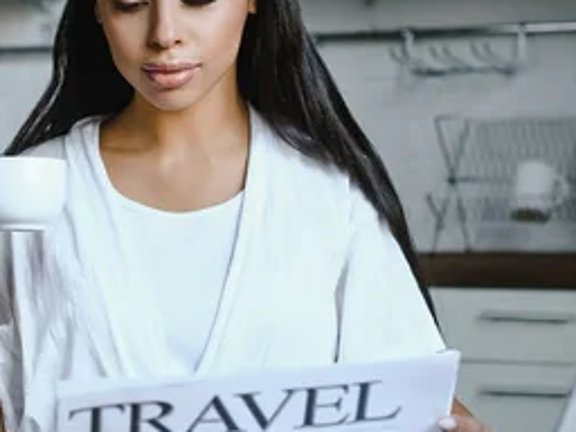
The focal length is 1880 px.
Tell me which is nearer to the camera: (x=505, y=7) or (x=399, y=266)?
(x=399, y=266)

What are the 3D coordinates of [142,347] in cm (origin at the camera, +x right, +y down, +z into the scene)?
(-14, 13, 183)

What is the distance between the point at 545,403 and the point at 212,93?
71.6 inches

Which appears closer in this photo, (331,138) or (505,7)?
(331,138)

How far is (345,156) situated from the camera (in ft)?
6.44

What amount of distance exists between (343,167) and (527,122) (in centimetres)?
224

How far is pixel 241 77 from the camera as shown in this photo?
201 cm

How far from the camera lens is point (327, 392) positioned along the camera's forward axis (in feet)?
4.57

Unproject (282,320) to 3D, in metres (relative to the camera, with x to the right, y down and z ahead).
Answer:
(-0.01, 0.10, 1.86)

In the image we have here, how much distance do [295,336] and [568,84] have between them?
2.38 m

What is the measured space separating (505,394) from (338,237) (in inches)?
70.2

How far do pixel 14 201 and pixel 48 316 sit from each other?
36 centimetres

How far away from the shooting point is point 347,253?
192 centimetres

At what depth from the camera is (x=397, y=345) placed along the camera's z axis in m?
1.86

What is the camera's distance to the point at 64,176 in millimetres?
1551

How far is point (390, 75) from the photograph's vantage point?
426 centimetres

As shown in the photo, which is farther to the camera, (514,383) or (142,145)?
(514,383)

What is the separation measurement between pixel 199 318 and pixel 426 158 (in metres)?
2.42

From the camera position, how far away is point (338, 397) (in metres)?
1.41

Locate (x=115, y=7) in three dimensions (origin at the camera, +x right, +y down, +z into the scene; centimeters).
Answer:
(-17, -20, 181)

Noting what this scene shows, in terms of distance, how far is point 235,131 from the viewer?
198 cm
